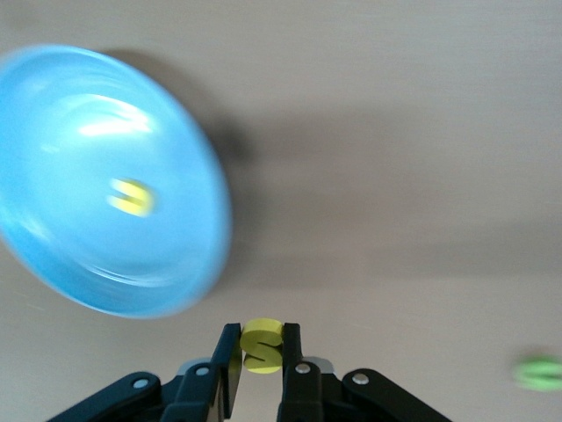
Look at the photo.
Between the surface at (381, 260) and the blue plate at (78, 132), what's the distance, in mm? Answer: around 235 millimeters
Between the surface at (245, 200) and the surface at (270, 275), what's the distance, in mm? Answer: around 63 millimeters
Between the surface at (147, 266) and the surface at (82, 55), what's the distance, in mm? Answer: around 156 millimeters
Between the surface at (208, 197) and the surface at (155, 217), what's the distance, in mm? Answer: around 51 millimeters
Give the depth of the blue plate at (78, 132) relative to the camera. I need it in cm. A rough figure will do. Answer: around 24 centimeters
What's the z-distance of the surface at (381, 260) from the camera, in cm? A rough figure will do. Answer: around 24 centimeters
